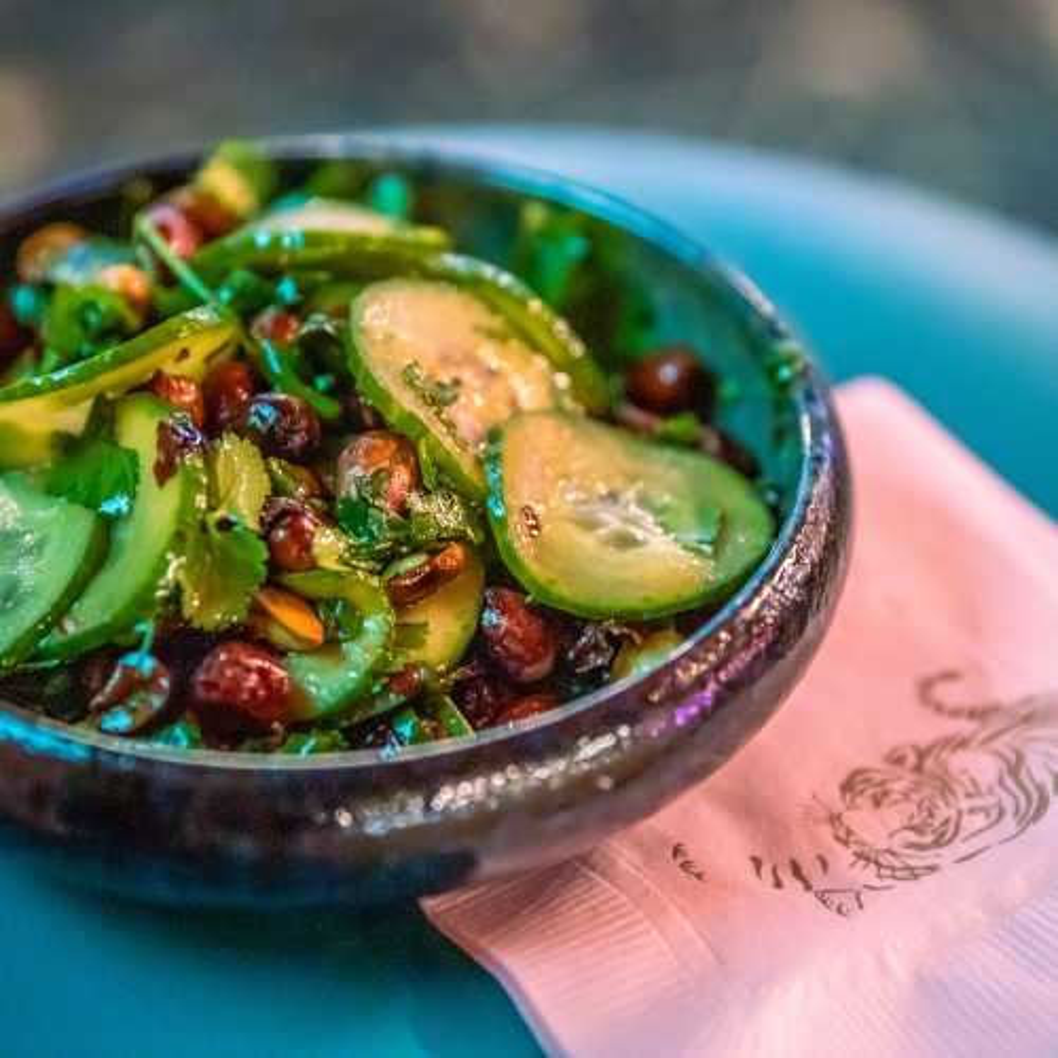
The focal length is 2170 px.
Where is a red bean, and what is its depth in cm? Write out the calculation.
Pixel: (242, 684)
Edge pixels: (195, 671), (288, 697)
Size in pixels = √((288 − 195)² + (697 − 671)²) = 97 px
Physical size ≈ 1.3 cm
Depth = focal length × physical size / size in pixels = 2170 × 1.3 / 97 = 29.1 cm
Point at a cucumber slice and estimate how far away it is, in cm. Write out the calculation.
Pixel: (618, 519)
Edge pixels: (489, 483), (760, 557)
Size in pixels = √((760 − 489)² + (557 − 483)²) = 281 px
Physical size ≈ 4.4 cm
Depth = focal length × physical size / size in pixels = 2170 × 4.4 / 281 = 34.0 cm
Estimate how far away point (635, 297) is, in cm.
40.9
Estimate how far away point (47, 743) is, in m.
0.289
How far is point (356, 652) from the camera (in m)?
0.309
